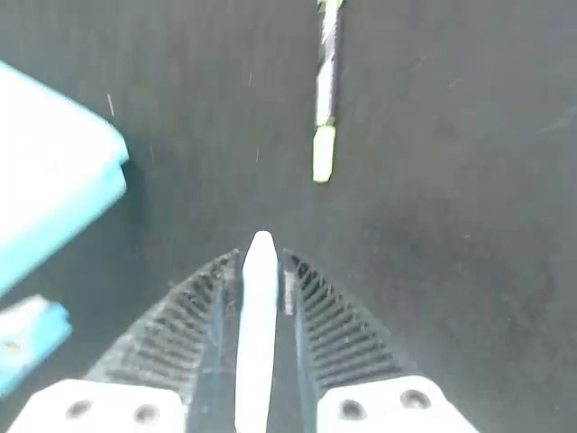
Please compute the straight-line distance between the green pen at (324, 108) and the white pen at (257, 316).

15.5cm

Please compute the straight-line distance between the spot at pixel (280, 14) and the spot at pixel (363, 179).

10.9cm

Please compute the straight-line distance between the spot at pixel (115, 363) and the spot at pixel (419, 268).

20.5cm

